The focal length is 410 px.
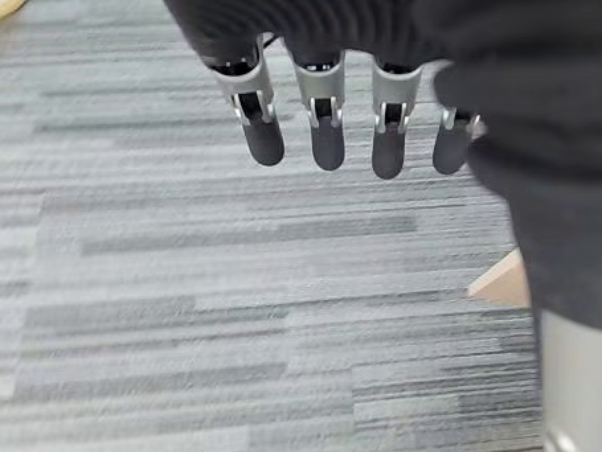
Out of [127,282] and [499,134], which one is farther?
[127,282]

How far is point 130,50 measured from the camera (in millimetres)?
776

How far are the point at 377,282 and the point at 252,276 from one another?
0.617ft

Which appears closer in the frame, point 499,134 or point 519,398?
point 499,134

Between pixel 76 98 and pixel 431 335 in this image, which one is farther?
pixel 76 98

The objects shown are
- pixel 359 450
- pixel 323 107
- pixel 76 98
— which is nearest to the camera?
pixel 323 107

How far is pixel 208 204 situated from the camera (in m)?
0.670

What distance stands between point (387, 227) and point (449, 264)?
0.110 m

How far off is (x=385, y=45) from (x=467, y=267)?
578 millimetres

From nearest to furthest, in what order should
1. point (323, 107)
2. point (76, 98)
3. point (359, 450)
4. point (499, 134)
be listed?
point (499, 134), point (323, 107), point (359, 450), point (76, 98)

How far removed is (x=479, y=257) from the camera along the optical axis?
0.604 meters

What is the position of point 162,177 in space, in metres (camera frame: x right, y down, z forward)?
(-0.217, -0.074, 0.688)

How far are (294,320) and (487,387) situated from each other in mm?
286

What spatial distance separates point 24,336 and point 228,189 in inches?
13.63

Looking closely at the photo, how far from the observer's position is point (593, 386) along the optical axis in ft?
0.215

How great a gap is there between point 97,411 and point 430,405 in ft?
1.462

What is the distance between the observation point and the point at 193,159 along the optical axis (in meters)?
0.698

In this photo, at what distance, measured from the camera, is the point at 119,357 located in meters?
0.589

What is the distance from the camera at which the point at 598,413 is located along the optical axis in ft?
0.222

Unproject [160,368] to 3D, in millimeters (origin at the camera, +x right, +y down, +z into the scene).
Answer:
(-192, 197, 581)

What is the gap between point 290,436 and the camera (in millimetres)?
539

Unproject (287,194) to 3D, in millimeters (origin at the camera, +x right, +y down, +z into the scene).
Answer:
(-20, -48, 668)

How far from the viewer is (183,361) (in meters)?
0.583
